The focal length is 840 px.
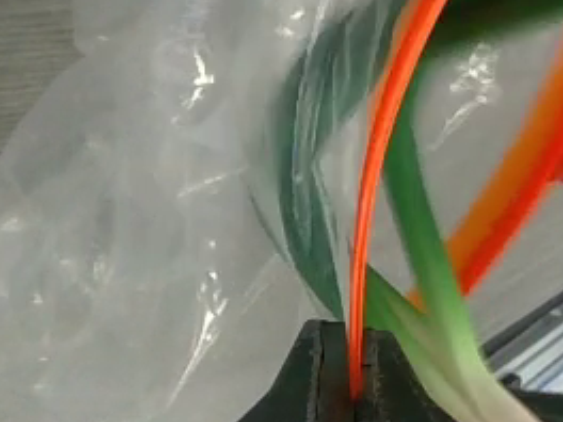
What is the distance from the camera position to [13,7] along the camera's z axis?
26.5 centimetres

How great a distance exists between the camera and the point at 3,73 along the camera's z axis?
10.63 inches

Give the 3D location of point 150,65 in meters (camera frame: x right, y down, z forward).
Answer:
(-0.042, -0.047, 0.280)

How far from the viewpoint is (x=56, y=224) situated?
0.981 ft

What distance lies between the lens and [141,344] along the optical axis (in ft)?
1.098

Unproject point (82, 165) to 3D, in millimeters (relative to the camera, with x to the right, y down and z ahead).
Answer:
(-67, -15, 293)

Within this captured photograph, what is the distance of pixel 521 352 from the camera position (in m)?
0.710

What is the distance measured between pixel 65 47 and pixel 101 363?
122 mm

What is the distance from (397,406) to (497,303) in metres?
0.564

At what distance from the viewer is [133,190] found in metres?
0.296

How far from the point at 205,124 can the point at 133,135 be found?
0.027 metres

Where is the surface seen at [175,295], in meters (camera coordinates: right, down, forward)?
(-0.040, 0.032, 0.325)

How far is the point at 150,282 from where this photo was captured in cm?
31.9

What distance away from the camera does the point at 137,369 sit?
0.340 m

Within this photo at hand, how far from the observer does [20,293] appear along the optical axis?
304mm
